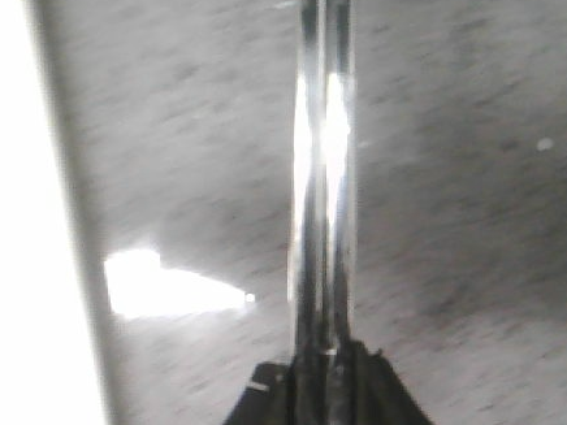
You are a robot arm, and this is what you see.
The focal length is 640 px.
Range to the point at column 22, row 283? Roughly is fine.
191 mm
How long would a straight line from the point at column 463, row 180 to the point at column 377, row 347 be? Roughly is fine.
57 mm
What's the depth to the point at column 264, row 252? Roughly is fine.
190 mm
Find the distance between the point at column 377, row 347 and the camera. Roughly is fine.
193 mm
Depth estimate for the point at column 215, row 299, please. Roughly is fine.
192 mm
